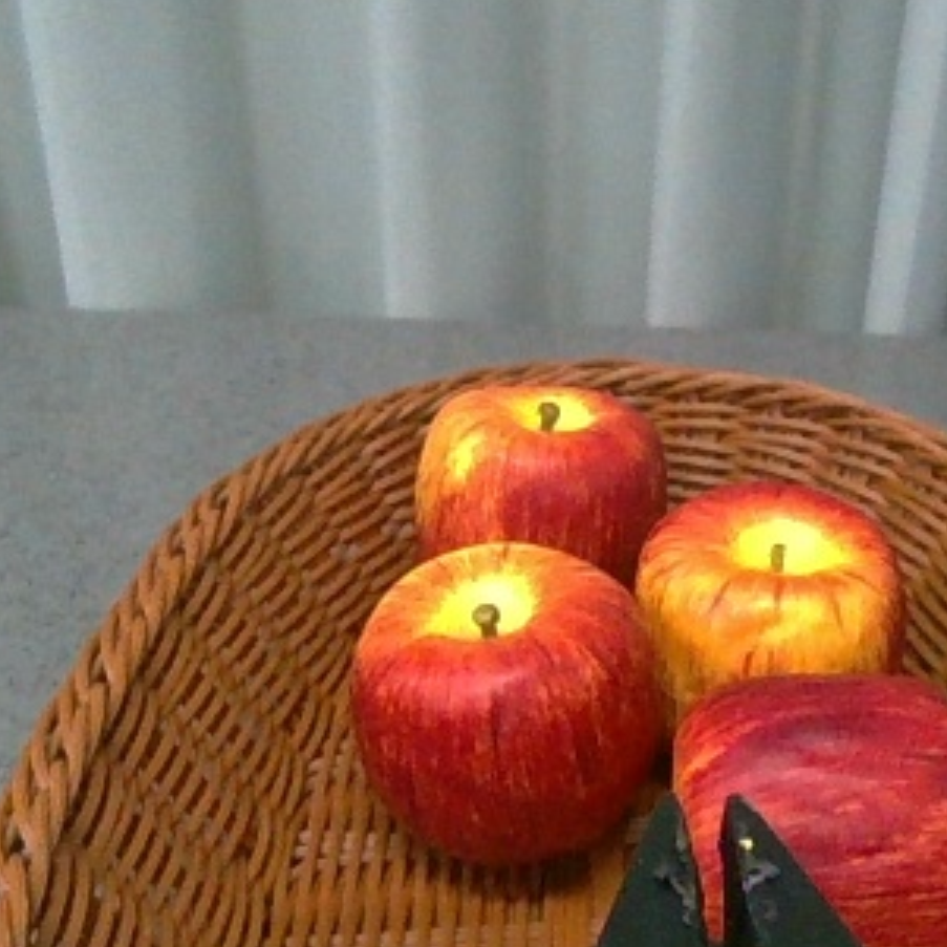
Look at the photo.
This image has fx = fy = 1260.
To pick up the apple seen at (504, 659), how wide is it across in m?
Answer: Approximately 0.065 m.
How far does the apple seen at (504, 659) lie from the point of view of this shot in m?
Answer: That's 0.261 m.
